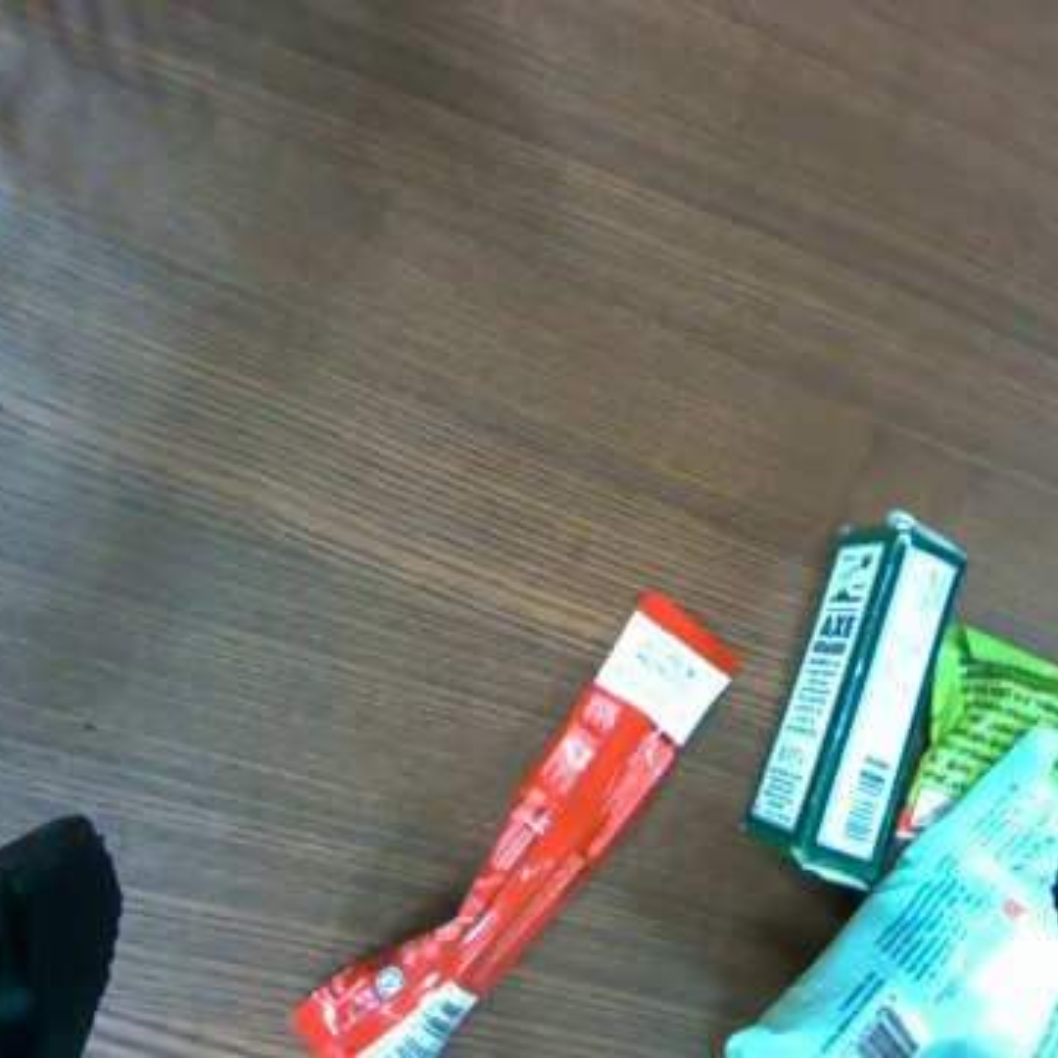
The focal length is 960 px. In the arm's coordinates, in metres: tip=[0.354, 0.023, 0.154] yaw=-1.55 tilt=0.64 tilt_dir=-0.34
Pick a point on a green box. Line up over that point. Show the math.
Green box: pixel (856, 718)
Spot straight below the gripper: (425, 738)
Error right in the picture ≈ 0.109 m
Error up in the picture ≈ 0.007 m
Picture right, in the arm's axes = (cos(yaw), sin(yaw)) = (cos(-1.55), sin(-1.55)) = (0.021, -1.000)
Picture up, in the arm's axes = (-sin(yaw), cos(yaw)) = (1.000, 0.021)
Move = error right × picture right + error up × picture up = 0.109 × (0.021, -1.000) + 0.007 × (1.000, 0.021) = (0.009, -0.109) m
New position = tip + move = (0.354, 0.023) + (0.009, -0.109) = (0.363, -0.086) m
Distance to move = √(0.009² + (-0.109)²) = 0.109 m
Already lined up (within 0.02 m)? 0.109 ≥ 0.02, so no
